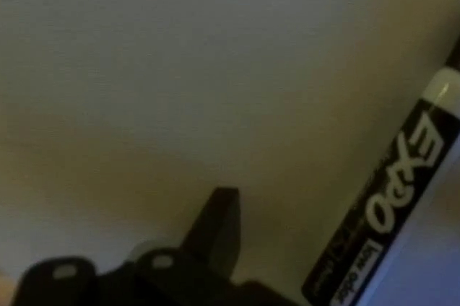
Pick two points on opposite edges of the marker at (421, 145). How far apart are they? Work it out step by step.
True size ≈ 1.5 cm
Opposite edges: (398, 130), (447, 162)
Size in pixels = √((447 - 398)² + (162 - 130)²) = 59 px
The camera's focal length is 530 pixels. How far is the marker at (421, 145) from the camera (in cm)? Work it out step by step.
Depth = focal length · true size / size in pixels = 530 · 1.5 / 59 = 13.5 cm
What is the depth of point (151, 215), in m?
0.157
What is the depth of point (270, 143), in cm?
15.4
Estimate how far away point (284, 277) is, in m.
0.163
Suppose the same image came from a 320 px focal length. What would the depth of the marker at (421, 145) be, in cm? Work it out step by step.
Depth = focal length · true size / size in pixels = 320 · 1.5 / 59 = 8.1 cm
